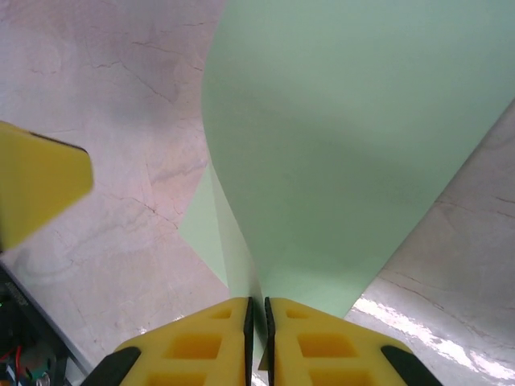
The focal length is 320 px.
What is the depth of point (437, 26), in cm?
10.7
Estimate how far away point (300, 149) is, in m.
0.138
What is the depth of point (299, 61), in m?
0.135
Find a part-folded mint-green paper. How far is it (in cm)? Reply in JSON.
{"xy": [346, 108], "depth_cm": 12.5}
